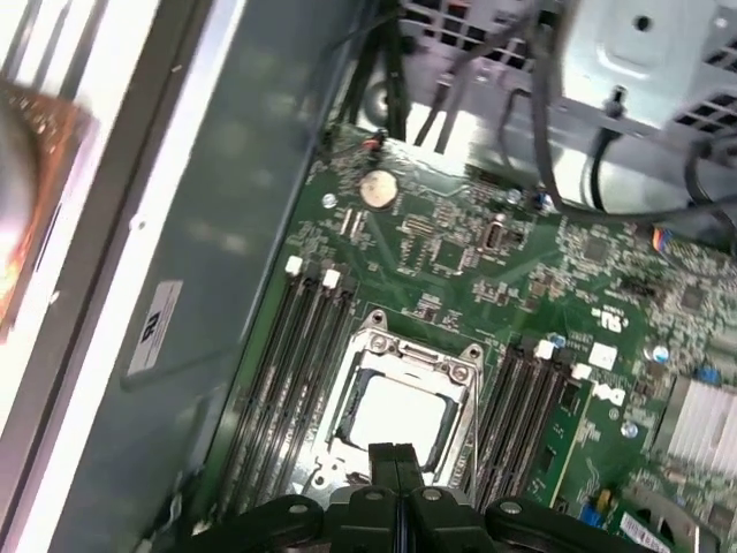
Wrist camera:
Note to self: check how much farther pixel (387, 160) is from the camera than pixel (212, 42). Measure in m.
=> Roughly 0.149 m.
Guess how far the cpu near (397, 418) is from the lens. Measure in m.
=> That's 0.240 m.
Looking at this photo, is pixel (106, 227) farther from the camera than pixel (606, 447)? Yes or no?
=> no
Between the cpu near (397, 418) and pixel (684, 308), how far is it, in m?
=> 0.167 m or so.
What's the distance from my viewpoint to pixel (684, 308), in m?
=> I'd say 0.245 m.
